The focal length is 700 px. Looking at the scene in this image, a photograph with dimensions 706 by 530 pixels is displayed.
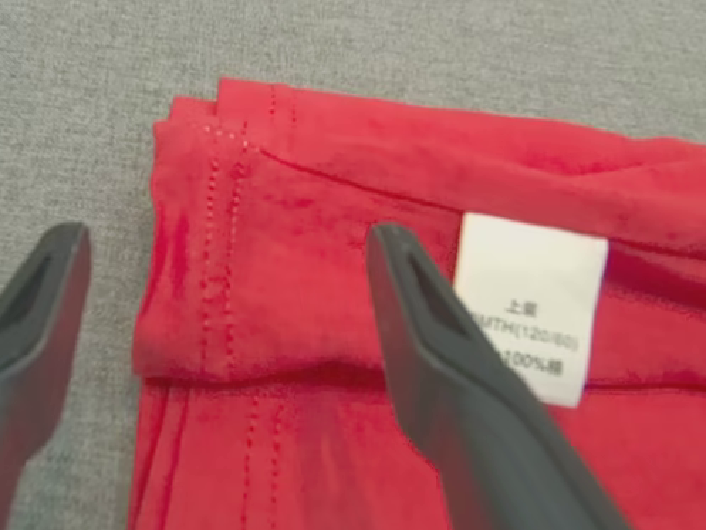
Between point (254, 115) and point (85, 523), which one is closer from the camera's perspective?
point (85, 523)

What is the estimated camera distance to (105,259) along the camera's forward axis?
5.52 inches

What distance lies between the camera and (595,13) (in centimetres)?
23.7

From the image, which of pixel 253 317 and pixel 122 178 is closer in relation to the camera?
pixel 253 317

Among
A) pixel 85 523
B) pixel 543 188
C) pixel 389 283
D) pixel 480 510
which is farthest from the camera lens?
pixel 543 188

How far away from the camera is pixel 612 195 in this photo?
141 mm

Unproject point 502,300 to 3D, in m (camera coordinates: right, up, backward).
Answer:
(0.026, -0.006, -0.134)

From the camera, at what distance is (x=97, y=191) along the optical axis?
0.484 feet

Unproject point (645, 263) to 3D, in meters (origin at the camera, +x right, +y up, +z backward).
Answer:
(0.054, 0.001, -0.143)

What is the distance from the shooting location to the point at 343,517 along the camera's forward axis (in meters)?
0.120

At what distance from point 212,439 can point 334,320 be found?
0.097 feet

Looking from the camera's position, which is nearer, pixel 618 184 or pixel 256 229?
pixel 256 229

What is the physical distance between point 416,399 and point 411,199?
57 millimetres

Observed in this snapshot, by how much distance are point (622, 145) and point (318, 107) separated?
0.073 m

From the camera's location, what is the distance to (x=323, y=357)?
0.123 m

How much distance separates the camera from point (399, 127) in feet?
0.524

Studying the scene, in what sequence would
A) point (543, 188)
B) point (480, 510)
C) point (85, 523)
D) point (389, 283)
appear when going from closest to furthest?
point (480, 510) → point (389, 283) → point (85, 523) → point (543, 188)

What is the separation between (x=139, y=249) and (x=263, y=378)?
41mm

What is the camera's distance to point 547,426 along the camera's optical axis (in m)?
0.078

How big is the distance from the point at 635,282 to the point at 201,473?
90 mm

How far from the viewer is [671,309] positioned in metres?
0.151

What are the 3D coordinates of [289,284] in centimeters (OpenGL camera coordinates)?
(-1.2, -0.4, -12.5)

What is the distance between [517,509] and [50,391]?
5.2 centimetres
